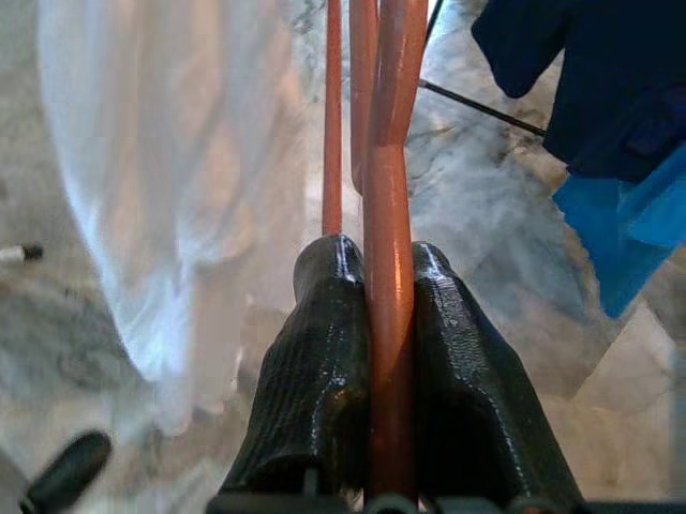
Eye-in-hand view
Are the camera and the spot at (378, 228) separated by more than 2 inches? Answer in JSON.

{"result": true}

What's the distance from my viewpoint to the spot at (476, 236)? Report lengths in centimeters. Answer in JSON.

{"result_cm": 97.6}

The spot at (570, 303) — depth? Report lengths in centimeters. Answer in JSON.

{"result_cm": 92.6}

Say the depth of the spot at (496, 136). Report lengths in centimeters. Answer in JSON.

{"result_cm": 115.8}

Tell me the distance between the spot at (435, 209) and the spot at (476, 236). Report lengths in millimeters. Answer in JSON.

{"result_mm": 109}

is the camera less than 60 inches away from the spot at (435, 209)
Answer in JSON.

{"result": true}

